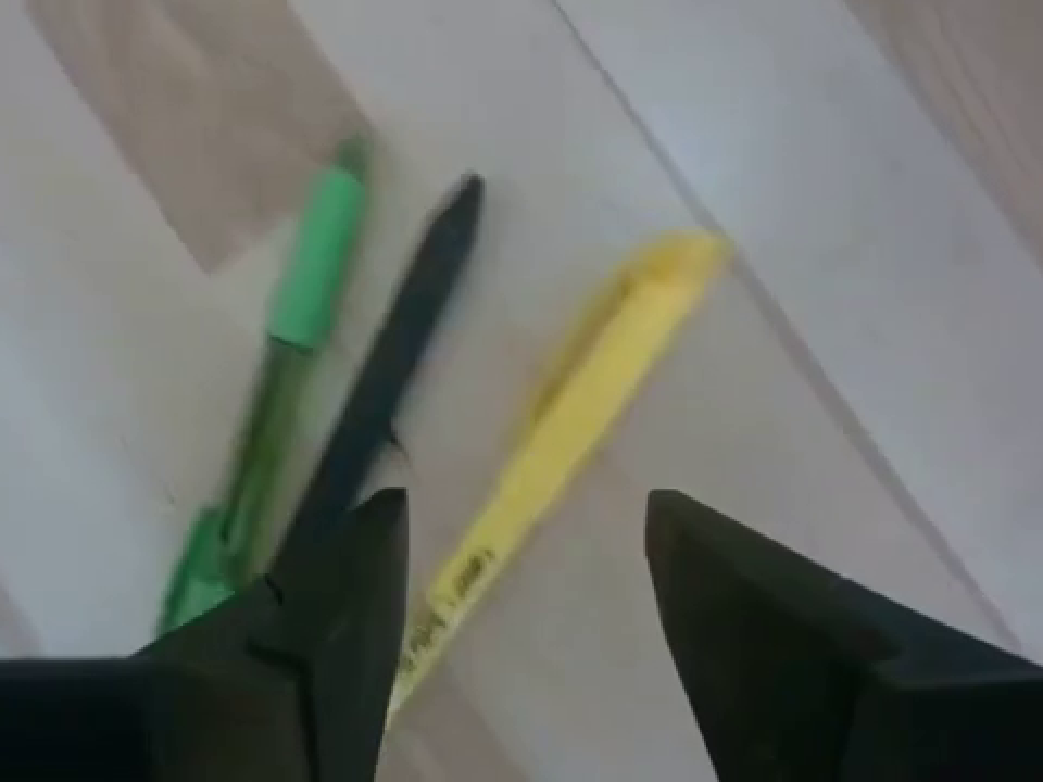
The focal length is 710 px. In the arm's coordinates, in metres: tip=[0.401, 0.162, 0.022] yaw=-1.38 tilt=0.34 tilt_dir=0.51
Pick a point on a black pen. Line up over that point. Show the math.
Black pen: at (396, 357)
Going straight down, the gripper lands at: (533, 492)
Offset right in the image ≈ -0.026 m
Offset up in the image ≈ 0.024 m
Image right, in the arm's axes = (cos(yaw), sin(yaw)) = (cos(-1.38), sin(-1.38)) = (0.190, -0.982)
Image up, in the arm's axes = (-sin(yaw), cos(yaw)) = (0.982, 0.190)
Move = offset right × image right + offset up × image up = -0.026 × (0.190, -0.982) + 0.024 × (0.982, 0.190) = (0.019, 0.030) m
Goal = tip + move = (0.401, 0.162) + (0.019, 0.030) = (0.420, 0.192) m
Distance to move = √(0.019² + 0.030²) = 0.036 m
Lined up to begin with (within 0.02 m)? 0.036 ≥ 0.02, so no
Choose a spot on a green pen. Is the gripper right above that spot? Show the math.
Green pen: at (298, 326)
Going straight down, the gripper lands at: (533, 492)
Offset right in the image ≈ -0.044 m
Offset up in the image ≈ 0.031 m
Image right, in the arm's axes = (cos(yaw), sin(yaw)) = (cos(-1.38), sin(-1.38)) = (0.190, -0.982)
Image up, in the arm's axes = (-sin(yaw), cos(yaw)) = (0.982, 0.190)
Move = offset right × image right + offset up × image up = -0.044 × (0.190, -0.982) + 0.031 × (0.982, 0.190) = (0.022, 0.049) m
Goal = tip + move = (0.401, 0.162) + (0.022, 0.049) = (0.423, 0.211) m
Distance to move = √(0.022² + 0.049²) = 0.054 m
Lined up (within 0.02 m)? 0.054 ≥ 0.02, so no
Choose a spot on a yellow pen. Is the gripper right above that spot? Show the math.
Yellow pen: at (581, 424)
Going straight down, the gripper lands at: (533, 492)
Offset right in the image ≈ 0.010 m
Offset up in the image ≈ 0.012 m
Image right, in the arm's axes = (cos(yaw), sin(yaw)) = (cos(-1.38), sin(-1.38)) = (0.190, -0.982)
Image up, in the arm's axes = (-sin(yaw), cos(yaw)) = (0.982, 0.190)
Move = offset right × image right + offset up × image up = 0.010 × (0.190, -0.982) + 0.012 × (0.982, 0.190) = (0.014, -0.008) m
Goal = tip + move = (0.401, 0.162) + (0.014, -0.008) = (0.415, 0.154) m
Distance to move = √(0.014² + (-0.008)²) = 0.016 m
Lined up (within 0.02 m)? 0.016 < 0.02, so yes
